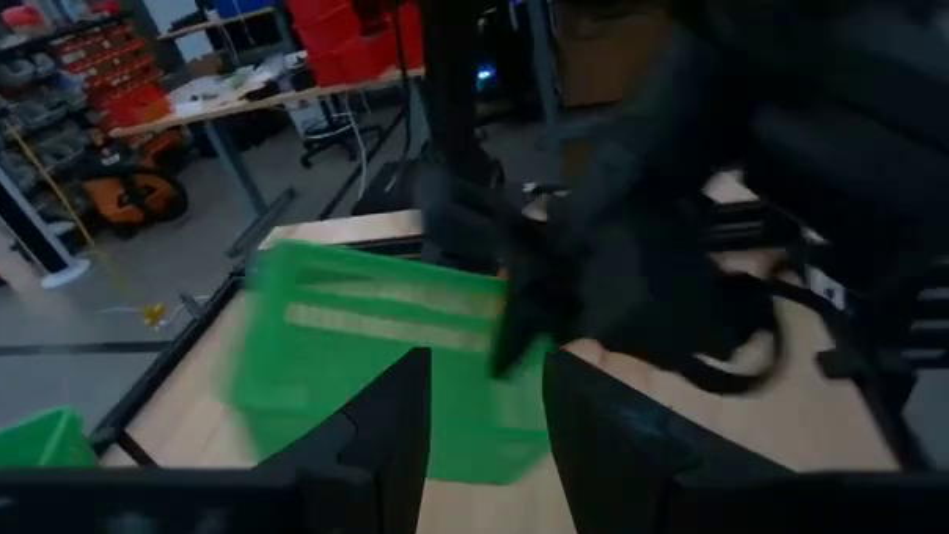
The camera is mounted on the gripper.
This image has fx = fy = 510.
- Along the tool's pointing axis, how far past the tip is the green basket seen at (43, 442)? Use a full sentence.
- The approach depth from the fingertips to the green basket seen at (43, 442) is about 142 mm.
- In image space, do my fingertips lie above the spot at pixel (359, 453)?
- Yes.
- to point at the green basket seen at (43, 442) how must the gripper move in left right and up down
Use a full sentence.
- In the plane normal to the approach direction, the tool must move to align with the green basket seen at (43, 442) by 242 mm left and 125 mm down.
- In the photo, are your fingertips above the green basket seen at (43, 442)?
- Yes.
